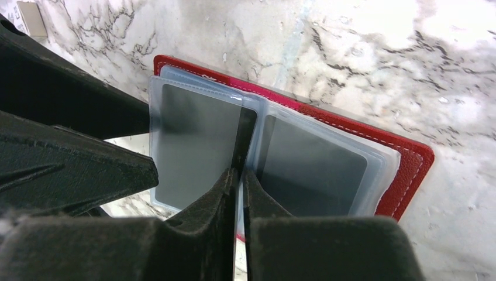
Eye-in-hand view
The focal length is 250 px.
- finger-to-wallet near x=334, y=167 gap: 5.6 centimetres.
- the red cover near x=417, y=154 lateral side vs the fingertips: Right.
- the red cover distance to camera: 10.2 centimetres.
